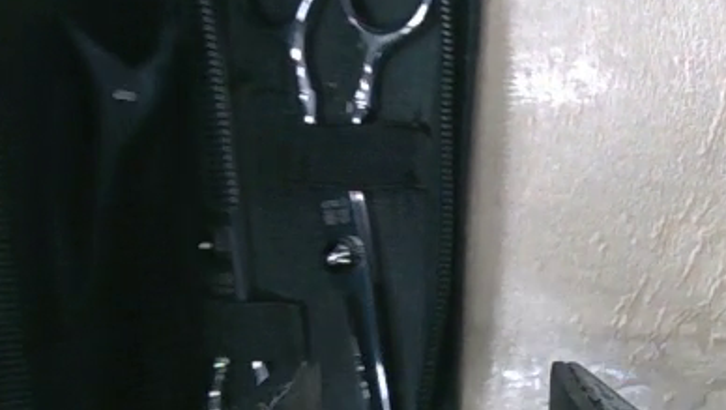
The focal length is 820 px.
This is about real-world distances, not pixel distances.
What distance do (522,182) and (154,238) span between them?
3.84 inches

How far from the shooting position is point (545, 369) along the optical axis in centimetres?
18.0

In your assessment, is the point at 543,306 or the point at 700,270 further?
the point at 543,306

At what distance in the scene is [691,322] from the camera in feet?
0.53

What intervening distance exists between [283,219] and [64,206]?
0.05 m

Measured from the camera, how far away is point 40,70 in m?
0.18

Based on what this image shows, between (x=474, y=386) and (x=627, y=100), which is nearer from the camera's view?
(x=627, y=100)

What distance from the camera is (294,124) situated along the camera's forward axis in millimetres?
202

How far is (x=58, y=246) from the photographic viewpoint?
0.604 feet

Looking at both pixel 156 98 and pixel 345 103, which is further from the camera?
pixel 156 98

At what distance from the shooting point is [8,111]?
6.79 inches

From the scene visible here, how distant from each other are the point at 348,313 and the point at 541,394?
5.0 cm

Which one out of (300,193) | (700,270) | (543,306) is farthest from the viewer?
(300,193)

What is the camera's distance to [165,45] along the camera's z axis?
8.55 inches

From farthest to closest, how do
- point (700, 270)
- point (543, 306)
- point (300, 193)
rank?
point (300, 193), point (543, 306), point (700, 270)

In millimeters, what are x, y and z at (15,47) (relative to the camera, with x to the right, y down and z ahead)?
(-71, -32, 176)

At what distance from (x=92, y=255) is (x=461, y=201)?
8.6cm

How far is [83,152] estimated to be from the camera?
0.19 metres

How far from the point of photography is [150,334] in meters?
0.21

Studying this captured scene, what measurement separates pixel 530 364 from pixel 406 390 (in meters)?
0.03

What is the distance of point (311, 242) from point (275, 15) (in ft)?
0.18

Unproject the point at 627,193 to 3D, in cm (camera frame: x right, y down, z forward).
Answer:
(5.5, -0.2, 16.6)

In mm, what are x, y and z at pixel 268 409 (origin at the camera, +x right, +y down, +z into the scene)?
(-13, 28, 113)
